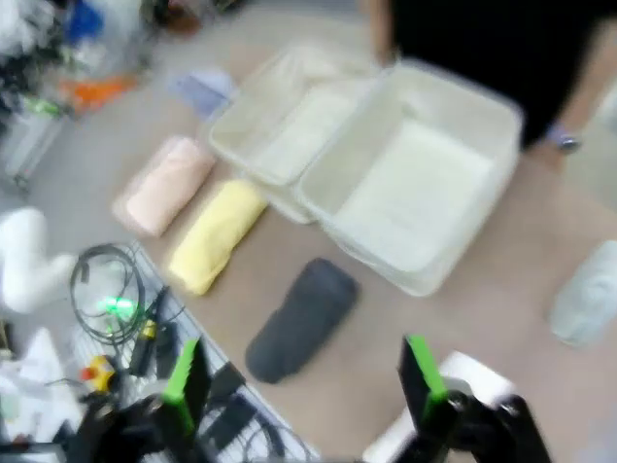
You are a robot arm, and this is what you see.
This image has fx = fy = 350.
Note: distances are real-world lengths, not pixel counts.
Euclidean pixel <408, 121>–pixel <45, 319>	100 inches
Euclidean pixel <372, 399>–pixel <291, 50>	25 inches
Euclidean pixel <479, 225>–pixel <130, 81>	128 inches
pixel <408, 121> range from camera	24 inches
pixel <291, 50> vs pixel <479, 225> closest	pixel <479, 225>
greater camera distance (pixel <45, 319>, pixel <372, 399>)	pixel <45, 319>
